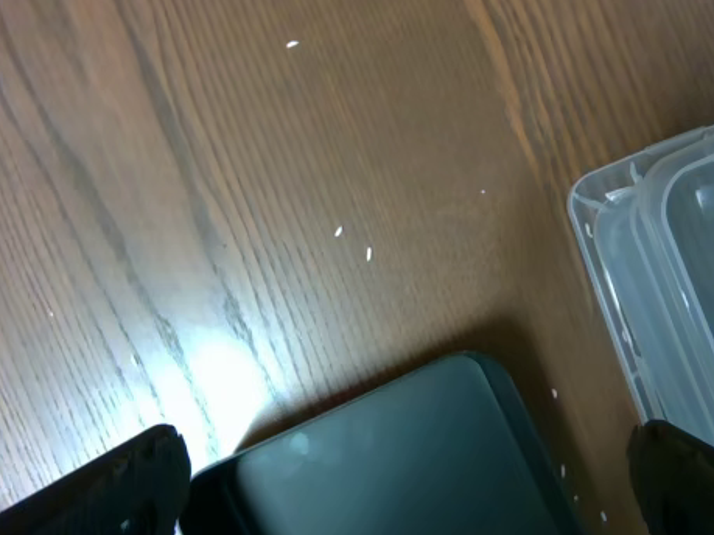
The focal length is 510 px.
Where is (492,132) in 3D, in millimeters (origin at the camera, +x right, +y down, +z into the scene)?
(79, -78, 288)

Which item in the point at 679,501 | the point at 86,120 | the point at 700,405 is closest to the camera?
the point at 679,501

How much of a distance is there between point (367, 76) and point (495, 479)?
0.809 feet

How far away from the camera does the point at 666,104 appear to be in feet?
0.915

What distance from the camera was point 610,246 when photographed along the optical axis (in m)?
0.279

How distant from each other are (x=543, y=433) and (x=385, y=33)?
0.251 m

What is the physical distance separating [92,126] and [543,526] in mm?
353

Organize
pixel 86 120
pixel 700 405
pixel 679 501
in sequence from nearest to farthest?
pixel 679 501 → pixel 700 405 → pixel 86 120

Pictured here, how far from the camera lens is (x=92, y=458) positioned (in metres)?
0.312

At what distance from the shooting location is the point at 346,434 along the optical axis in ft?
0.971

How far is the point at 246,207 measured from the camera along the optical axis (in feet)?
0.990

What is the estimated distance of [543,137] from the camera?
0.937 feet

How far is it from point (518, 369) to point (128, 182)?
253 mm

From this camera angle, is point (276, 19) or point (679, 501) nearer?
point (679, 501)

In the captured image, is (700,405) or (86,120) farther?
(86,120)

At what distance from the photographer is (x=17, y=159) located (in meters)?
0.314

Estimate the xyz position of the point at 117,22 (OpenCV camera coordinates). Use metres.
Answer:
(-0.139, -0.143, 0.307)

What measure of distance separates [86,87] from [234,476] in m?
0.243

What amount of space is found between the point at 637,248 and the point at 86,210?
0.321 m

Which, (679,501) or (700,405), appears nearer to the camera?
(679,501)

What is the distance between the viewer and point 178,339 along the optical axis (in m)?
0.306

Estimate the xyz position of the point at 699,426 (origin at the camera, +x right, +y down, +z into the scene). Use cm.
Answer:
(19.9, 9.3, 27.3)

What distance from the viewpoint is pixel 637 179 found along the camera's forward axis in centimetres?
27.8
